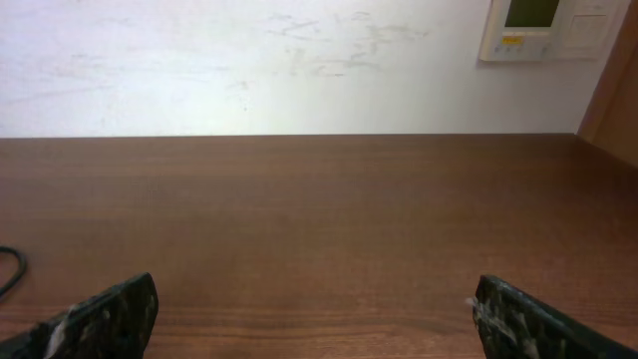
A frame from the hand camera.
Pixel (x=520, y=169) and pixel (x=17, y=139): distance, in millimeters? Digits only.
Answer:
895
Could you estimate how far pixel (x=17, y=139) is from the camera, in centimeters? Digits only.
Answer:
60.0
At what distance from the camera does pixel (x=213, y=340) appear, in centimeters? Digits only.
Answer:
26.1
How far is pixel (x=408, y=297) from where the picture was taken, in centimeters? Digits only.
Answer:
30.0
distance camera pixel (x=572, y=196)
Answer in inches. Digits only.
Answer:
17.7
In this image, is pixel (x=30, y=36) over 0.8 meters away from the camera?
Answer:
No
